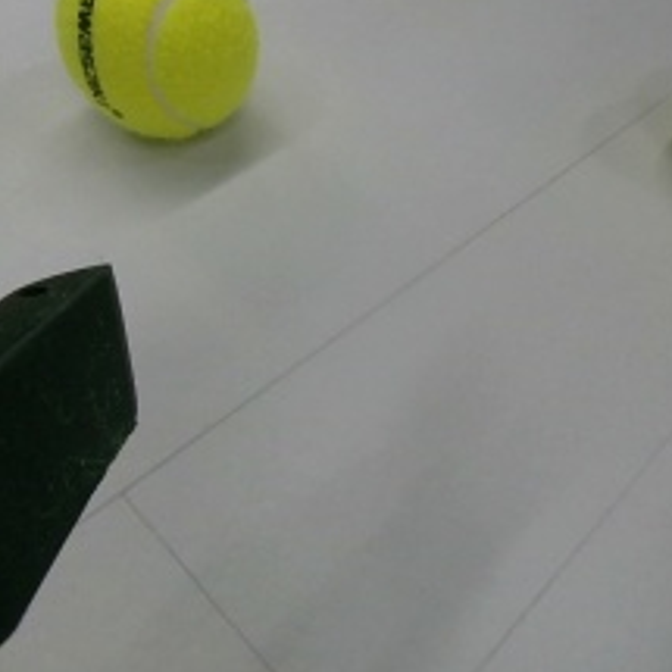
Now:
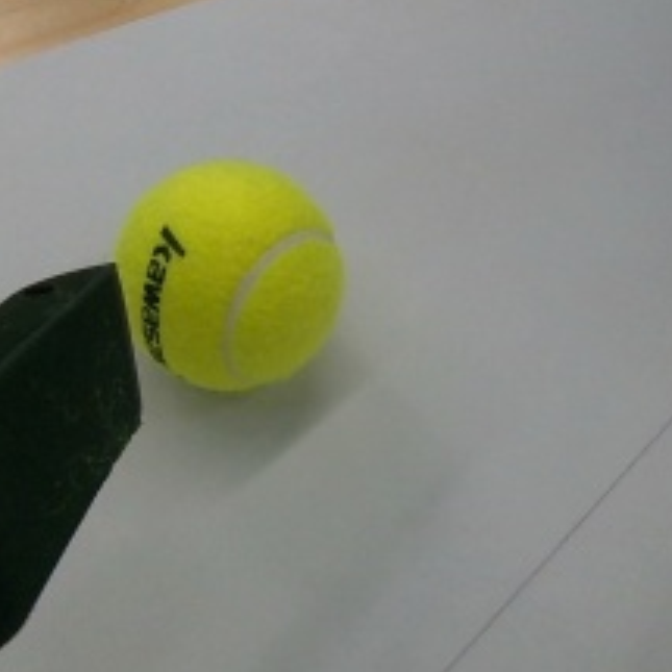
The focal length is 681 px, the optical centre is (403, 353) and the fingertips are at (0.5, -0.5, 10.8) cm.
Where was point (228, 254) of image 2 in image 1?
out of view
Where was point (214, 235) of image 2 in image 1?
out of view
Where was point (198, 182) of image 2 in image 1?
out of view
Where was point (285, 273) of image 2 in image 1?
[197, 2]
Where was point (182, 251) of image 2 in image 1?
out of view
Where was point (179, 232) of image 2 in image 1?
out of view
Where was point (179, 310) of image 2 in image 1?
[108, 31]
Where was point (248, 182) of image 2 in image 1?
out of view
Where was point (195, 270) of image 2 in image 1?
out of view
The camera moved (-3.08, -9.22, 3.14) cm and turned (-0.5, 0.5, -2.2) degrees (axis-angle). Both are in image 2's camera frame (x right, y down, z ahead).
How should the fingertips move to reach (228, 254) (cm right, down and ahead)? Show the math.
Same point in image 1: out of view, so can't triangulate
Estimated depth ≈ 16.9 cm
Right of the camera = (x - centre x) × depth / focal length = (228 - 403) × 16.9 / 681 = -4.3 cm
Down from the camera = (y - centre y) × depth / focal length = (254 - 353) × 16.9 / 681 = -2.5 cm
Offset = (right, down, depth) - fingertips = (-4.3, -2.5, 16.9) - (0.5, -0.5, 10.8) = (-4.8, -2.0, 6.1) cm
Between the fingers? no
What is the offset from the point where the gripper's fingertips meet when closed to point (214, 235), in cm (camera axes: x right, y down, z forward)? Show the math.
Same point in image 1: out of view, so can't triangulate
Estimated depth ≈ 16.9 cm
Right of the camera = (x - centre x) × depth / focal length = (214 - 403) × 16.9 / 681 = -4.7 cm
Down from the camera = (y - centre y) × depth / focal length = (235 - 353) × 16.9 / 681 = -2.9 cm
Offset = (right, down, depth) - fingertips = (-4.7, -2.9, 16.9) - (0.5, -0.5, 10.8) = (-5.2, -2.4, 6.1) cm
Between the fingers? no
